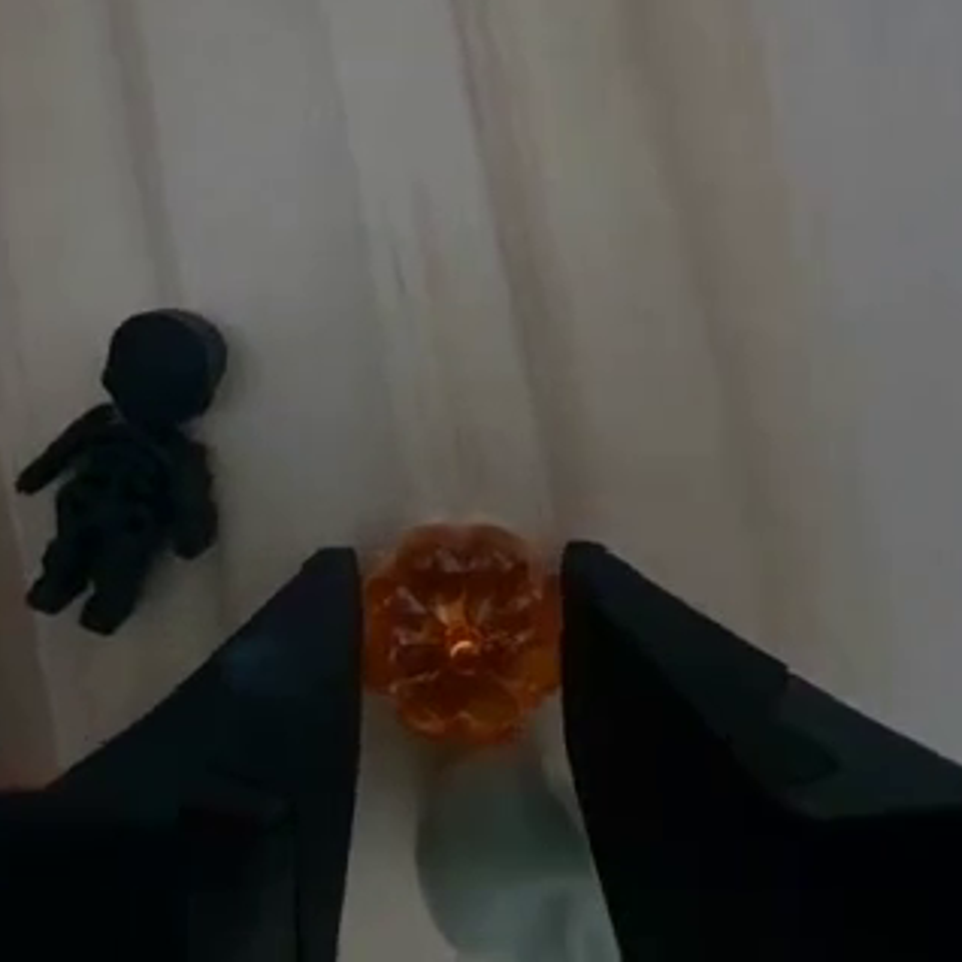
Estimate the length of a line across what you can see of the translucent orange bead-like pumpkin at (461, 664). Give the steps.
True span ~ 2.4 cm
Opposite edges: (461, 527), (461, 742)
Span in pixels = 742 - 527 = 215 px
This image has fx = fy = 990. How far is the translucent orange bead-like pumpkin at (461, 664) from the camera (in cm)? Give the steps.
Distance = focal length * true span / span in pixels = 990 * 2.4 / 215 = 11.1 cm
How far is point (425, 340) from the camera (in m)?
0.113
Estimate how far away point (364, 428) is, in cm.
11.4
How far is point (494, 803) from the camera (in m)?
0.108
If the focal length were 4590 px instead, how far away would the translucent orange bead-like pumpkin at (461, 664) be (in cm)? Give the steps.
Distance = focal length * true span / span in pixels = 4590 * 2.4 / 215 = 51.2 cm
